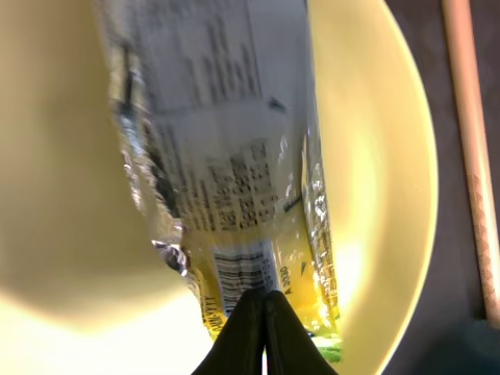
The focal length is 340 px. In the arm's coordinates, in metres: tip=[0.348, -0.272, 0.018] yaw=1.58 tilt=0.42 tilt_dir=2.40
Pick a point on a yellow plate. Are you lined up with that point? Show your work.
Yellow plate: at (55, 300)
Where the gripper would land: (239, 280)
Offset right in the image ~ -0.055 m
Offset up in the image ~ 0.001 m
Image right, in the arm's axes = (cos(yaw), sin(yaw)) = (cos(1.58), sin(1.58)) = (-0.009, 1.000)
Image up, in the arm's axes = (-sin(yaw), cos(yaw)) = (-1.000, -0.009)
Move = offset right * image right + offset up * image up = -0.055 * (-0.009, 1.000) + 0.001 * (-1.000, -0.009) = (-0.001, -0.055) m
Goal = tip + move = (0.348, -0.272) + (-0.001, -0.055) = (0.347, -0.327) m
Length of the move = sqrt((-0.001)**2 + (-0.055)**2) = 0.055 m
Lined up (within 0.02 m)? 0.055 >= 0.02, so no
